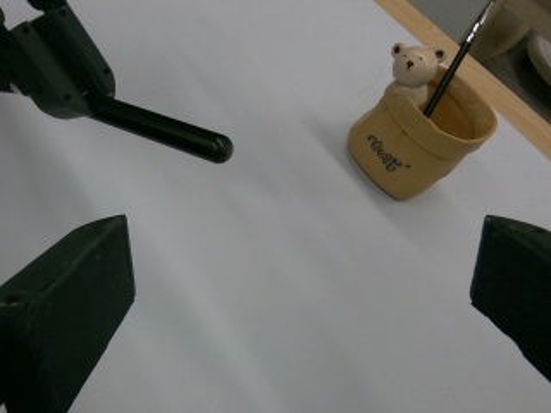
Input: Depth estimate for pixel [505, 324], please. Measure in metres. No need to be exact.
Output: 0.09
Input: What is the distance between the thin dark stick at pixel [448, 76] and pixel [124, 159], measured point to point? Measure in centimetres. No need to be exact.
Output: 24
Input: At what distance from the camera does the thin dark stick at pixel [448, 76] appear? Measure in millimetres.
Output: 275
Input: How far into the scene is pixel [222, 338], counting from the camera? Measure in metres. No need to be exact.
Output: 0.22
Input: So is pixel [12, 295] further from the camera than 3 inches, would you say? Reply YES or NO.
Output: NO
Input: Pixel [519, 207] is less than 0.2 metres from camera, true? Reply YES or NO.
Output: NO
